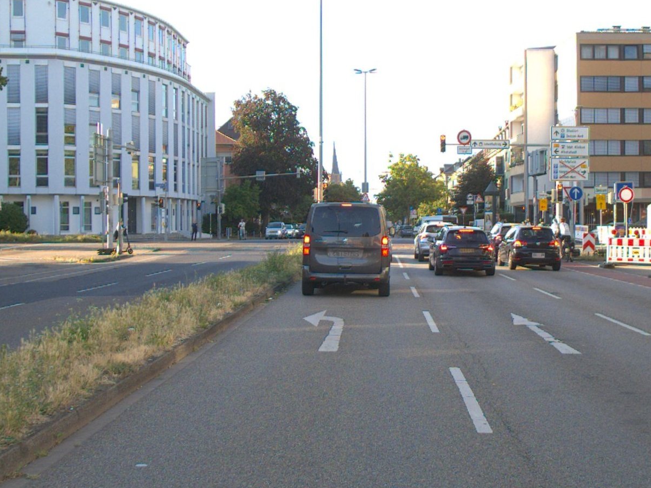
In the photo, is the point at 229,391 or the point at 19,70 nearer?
the point at 229,391

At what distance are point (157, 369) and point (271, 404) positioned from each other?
1.78 m

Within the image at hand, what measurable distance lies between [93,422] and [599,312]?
414 inches

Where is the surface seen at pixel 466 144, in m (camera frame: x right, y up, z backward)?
(7.07, 4.75, -43.57)

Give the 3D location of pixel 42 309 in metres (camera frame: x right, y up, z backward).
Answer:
(-5.04, -1.10, -15.94)

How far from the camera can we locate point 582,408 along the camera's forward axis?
24.0 ft

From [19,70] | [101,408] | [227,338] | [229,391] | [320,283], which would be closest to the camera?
[101,408]

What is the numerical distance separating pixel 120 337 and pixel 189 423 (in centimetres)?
348

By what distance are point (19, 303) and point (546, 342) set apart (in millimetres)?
10787

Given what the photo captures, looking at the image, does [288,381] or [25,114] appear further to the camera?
[25,114]

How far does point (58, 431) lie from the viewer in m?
6.14

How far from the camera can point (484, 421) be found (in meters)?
6.73

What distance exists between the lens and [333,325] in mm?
13135

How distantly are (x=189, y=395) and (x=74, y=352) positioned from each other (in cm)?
161

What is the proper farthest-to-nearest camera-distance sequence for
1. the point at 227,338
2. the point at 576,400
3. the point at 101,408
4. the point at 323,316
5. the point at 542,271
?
the point at 542,271 > the point at 323,316 > the point at 227,338 > the point at 576,400 > the point at 101,408

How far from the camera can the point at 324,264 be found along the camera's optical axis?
1773 cm

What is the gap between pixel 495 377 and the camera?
8676 mm

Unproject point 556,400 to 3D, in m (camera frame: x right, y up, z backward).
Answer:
(2.01, -1.30, -7.55)

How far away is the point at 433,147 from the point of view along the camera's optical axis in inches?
1723

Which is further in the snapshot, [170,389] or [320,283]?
[320,283]

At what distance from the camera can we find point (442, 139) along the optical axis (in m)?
43.5

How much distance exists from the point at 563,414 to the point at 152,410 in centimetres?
333

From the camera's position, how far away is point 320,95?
1689 inches
